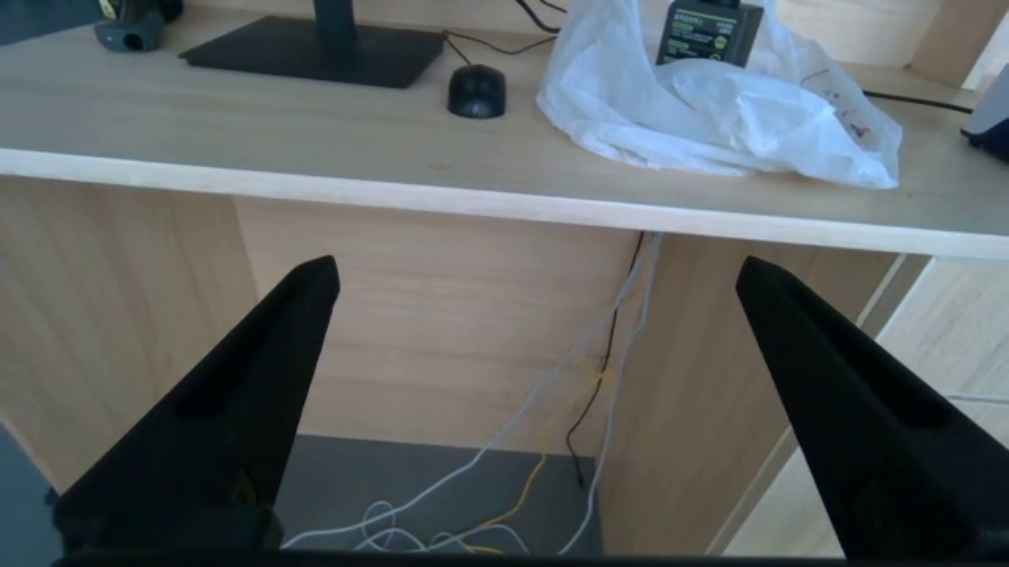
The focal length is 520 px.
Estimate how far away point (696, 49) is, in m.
0.39
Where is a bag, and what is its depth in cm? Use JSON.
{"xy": [699, 115], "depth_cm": 33.8}
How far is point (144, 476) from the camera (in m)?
0.07
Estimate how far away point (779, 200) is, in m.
0.35
